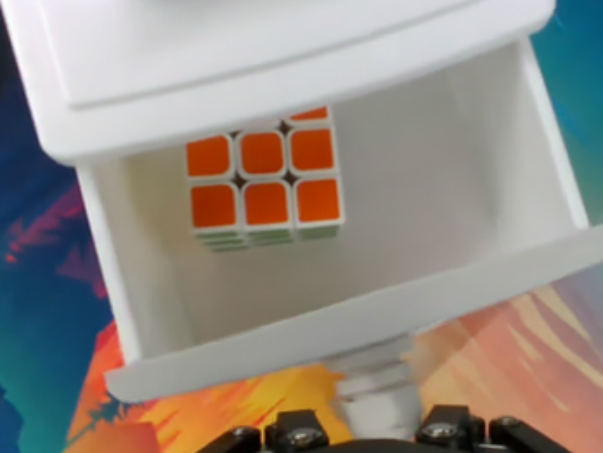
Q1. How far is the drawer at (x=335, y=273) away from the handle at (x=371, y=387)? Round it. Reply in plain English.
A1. The drawer at (x=335, y=273) and the handle at (x=371, y=387) are 8 cm apart.

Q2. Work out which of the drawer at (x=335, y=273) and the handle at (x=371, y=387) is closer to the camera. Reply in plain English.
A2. From the camera's viewpoint, the closer of the drawer at (x=335, y=273) and the handle at (x=371, y=387) is the handle.

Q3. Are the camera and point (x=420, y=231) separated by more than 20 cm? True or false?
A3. true

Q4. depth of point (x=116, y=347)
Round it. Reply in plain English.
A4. The range from the camera to point (x=116, y=347) is 43 cm.

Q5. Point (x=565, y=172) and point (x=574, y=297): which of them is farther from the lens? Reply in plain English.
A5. Between point (x=565, y=172) and point (x=574, y=297), the one lying at greater depth is point (x=574, y=297).

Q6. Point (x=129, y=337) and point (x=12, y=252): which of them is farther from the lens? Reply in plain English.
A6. Ranking point (x=129, y=337) and point (x=12, y=252) by depth, the farther comes out as point (x=12, y=252).

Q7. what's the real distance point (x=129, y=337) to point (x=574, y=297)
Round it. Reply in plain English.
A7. The actual distance between point (x=129, y=337) and point (x=574, y=297) is close to 27 cm.

